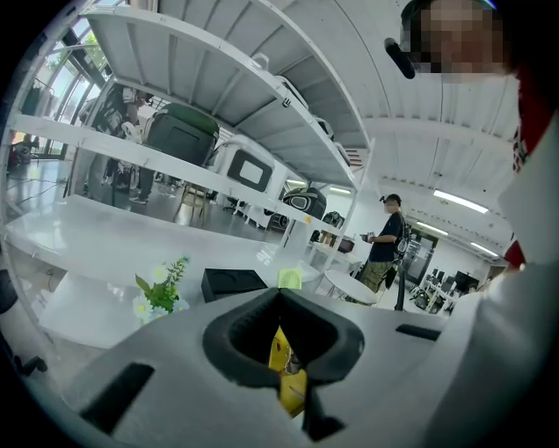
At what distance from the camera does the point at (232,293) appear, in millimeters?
368 mm
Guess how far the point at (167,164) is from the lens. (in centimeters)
27 cm
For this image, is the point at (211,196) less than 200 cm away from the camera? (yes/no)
No
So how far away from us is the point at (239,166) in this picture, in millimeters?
556 mm
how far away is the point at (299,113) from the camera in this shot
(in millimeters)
455 mm
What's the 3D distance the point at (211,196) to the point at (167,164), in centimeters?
515 cm
